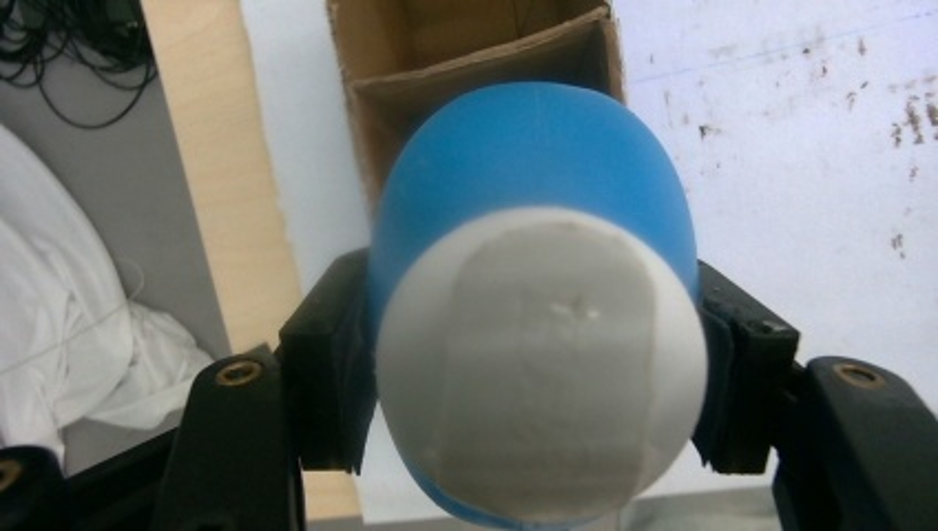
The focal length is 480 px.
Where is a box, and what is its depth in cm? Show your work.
Location: (487, 67)
Edges: (349, 105), (617, 50)
Span in pixels = √((617 − 349)² + (105 − 50)²) = 274 px
Real span ≈ 9.8 cm
Distance from the camera = focal length × real span ÷ span in pixels = 480 × 9.8 ÷ 274 = 17.2 cm
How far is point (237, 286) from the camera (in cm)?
39.7
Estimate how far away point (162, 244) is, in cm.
110.6
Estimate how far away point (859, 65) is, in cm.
29.9
